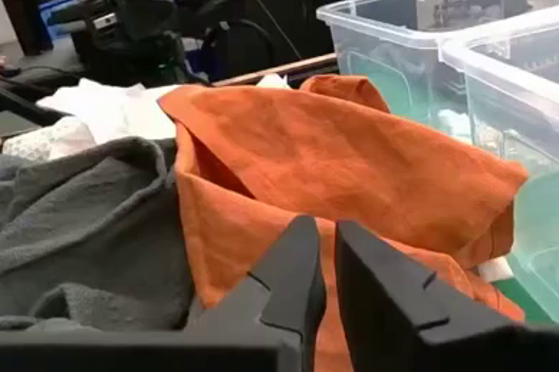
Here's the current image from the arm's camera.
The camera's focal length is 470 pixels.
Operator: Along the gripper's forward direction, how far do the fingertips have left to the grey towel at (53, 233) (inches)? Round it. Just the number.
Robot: 5
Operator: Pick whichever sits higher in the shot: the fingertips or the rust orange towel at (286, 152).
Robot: The rust orange towel at (286, 152)
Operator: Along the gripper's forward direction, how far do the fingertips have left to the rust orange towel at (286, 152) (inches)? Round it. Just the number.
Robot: 6
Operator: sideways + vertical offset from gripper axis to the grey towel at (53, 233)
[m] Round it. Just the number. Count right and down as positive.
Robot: (-0.13, 0.07)
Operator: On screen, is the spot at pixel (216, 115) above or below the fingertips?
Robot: Above
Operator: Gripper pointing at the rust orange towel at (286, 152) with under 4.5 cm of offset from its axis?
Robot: Yes
